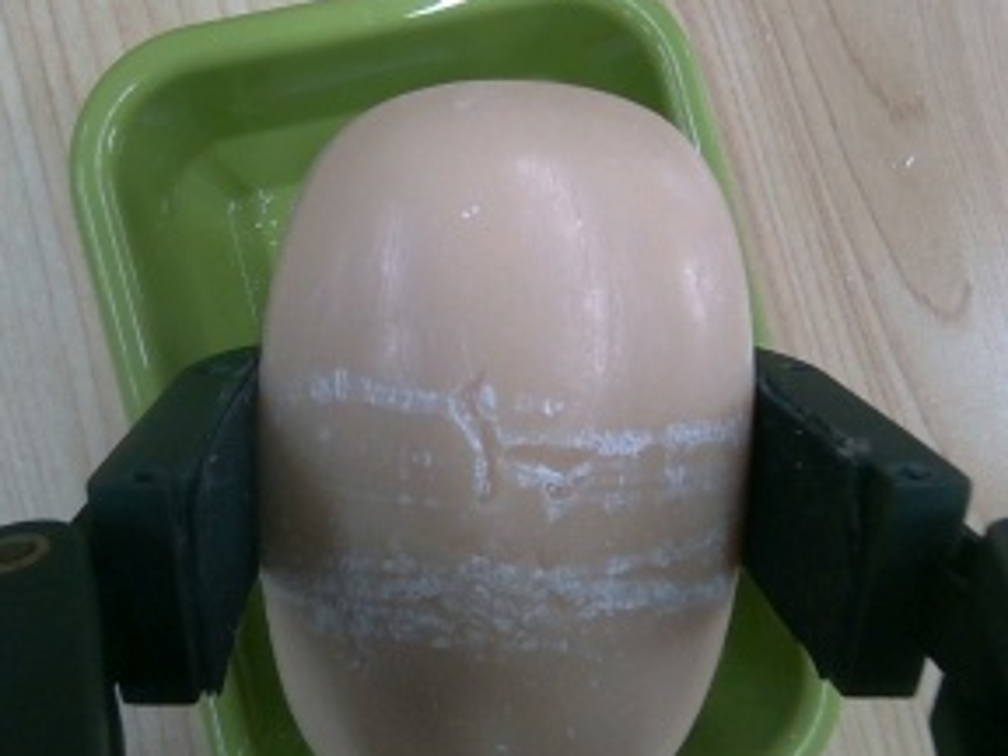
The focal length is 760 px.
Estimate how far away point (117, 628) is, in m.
0.07
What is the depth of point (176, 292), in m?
0.11
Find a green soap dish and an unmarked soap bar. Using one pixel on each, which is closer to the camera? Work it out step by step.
Green soap dish: at (211, 117), depth ≈ 11.6 cm
Unmarked soap bar: at (505, 358), depth ≈ 7.5 cm
Compare the depths: 7.5 < 11.6
Closer: unmarked soap bar
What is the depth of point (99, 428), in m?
0.14
